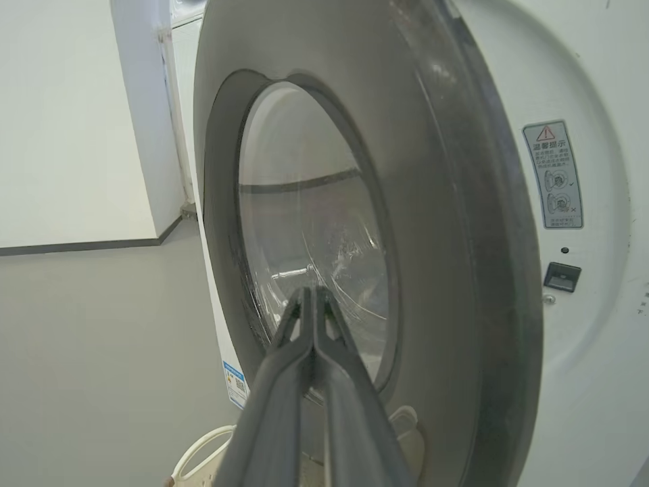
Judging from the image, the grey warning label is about 3 in long.
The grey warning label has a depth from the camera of 9 in.
